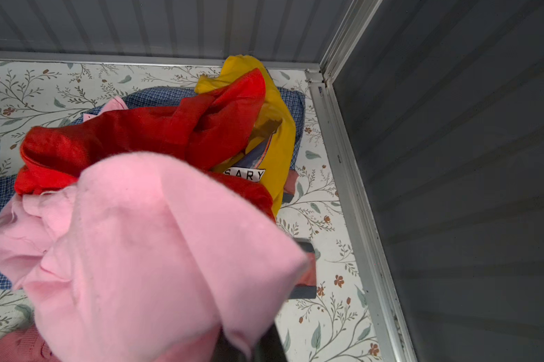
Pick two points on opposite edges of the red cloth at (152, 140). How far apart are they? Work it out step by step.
True span ≈ 28.0 cm
Opposite edges: (17, 176), (259, 112)
Span in the image = √((259 - 17)² + (176 - 112)²) = 250 px
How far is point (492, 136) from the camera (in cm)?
27.1
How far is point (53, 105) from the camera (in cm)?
41.5
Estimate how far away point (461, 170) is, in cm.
30.6
